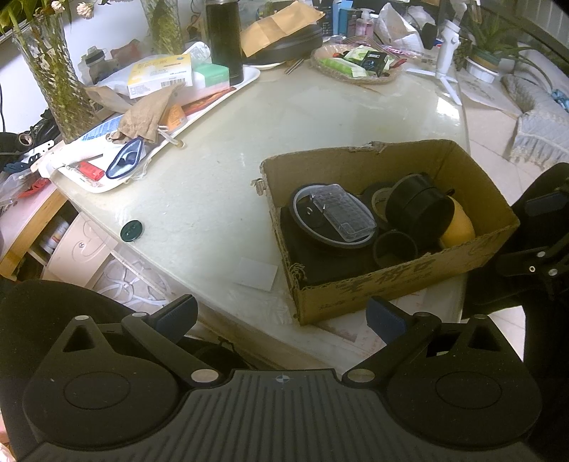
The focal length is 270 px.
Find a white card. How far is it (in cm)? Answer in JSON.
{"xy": [256, 274], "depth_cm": 25.2}
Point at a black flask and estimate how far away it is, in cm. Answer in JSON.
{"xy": [224, 39], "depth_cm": 39.8}
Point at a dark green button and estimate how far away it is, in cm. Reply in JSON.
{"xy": [132, 230], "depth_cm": 27.7}
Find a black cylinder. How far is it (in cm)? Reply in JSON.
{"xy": [420, 208], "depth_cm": 19.2}
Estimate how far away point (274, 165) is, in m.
0.236
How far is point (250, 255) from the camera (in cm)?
26.4
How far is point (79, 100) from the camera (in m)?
0.322
